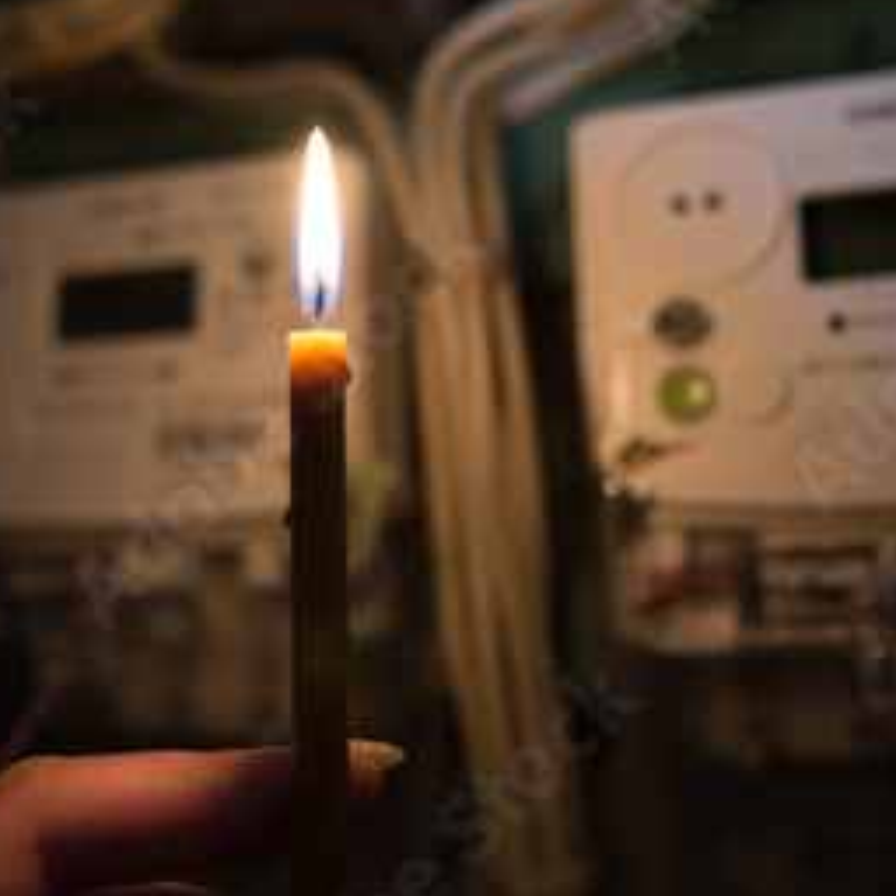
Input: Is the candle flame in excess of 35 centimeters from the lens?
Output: No
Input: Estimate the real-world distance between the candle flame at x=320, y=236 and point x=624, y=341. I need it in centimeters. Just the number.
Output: 17.4
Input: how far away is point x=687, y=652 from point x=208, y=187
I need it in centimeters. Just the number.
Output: 18.3
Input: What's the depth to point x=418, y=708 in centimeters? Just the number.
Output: 38.8
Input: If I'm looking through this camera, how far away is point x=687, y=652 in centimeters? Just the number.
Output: 35.0
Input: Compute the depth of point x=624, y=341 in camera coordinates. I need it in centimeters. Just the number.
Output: 36.1
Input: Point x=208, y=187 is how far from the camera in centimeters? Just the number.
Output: 40.9
